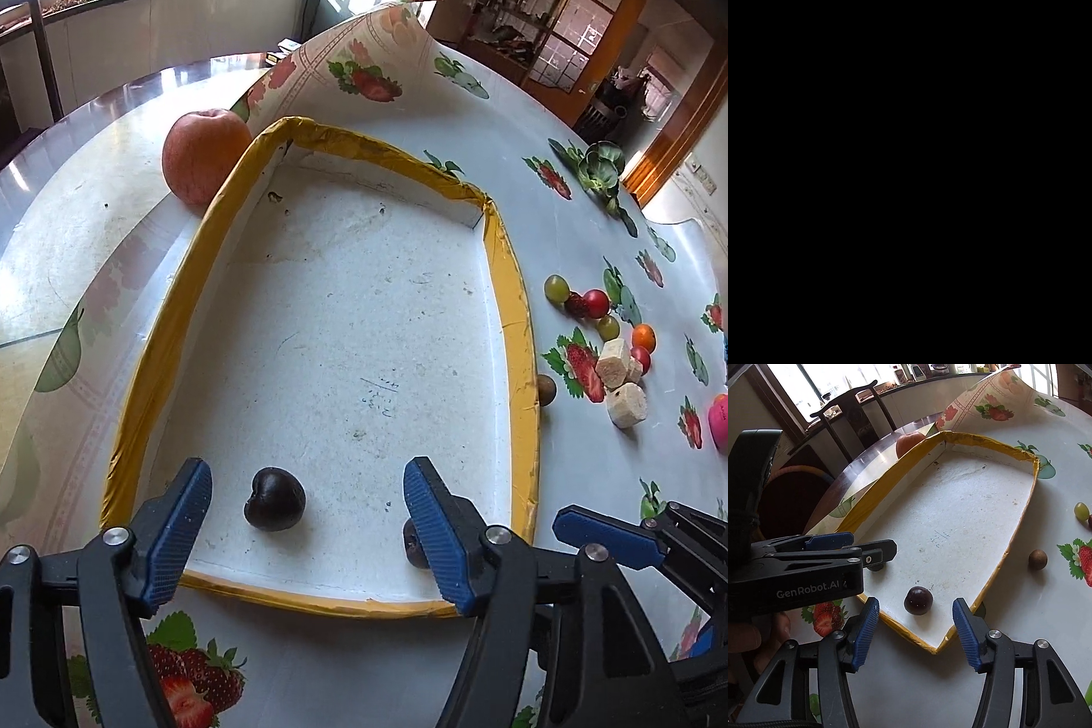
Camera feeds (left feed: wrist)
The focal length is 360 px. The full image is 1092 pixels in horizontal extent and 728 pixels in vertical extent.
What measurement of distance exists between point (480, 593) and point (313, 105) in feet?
1.26

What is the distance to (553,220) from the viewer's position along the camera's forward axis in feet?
1.14

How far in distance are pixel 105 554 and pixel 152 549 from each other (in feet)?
0.04

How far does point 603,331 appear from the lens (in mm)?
303

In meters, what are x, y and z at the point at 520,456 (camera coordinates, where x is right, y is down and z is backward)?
(0.087, 0.049, -0.182)

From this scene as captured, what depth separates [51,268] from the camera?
7.59 inches

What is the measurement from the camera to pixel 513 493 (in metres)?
0.18

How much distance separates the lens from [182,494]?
0.09 metres

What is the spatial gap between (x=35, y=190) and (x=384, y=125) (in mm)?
366

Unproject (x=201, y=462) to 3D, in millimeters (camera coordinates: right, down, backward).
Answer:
(-50, 31, -102)

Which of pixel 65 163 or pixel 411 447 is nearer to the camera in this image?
pixel 411 447

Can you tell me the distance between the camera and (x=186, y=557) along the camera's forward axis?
0.08m

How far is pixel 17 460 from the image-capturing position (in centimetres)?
8.4

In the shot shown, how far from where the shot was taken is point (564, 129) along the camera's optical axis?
17.63 inches

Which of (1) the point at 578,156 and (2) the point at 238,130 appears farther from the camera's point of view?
(1) the point at 578,156

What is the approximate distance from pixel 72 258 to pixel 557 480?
39.1 cm

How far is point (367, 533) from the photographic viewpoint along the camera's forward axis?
0.521 ft

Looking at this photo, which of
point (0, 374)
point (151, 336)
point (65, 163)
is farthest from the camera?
point (65, 163)

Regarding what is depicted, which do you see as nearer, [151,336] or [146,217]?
[151,336]

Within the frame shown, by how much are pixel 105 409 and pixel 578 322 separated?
1.236ft

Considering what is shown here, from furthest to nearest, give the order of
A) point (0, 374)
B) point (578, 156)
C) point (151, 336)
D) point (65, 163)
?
point (578, 156) → point (65, 163) → point (0, 374) → point (151, 336)

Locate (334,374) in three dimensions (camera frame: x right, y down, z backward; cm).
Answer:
(-1.5, 0.6, -19.1)

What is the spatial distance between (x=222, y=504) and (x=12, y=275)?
254 mm
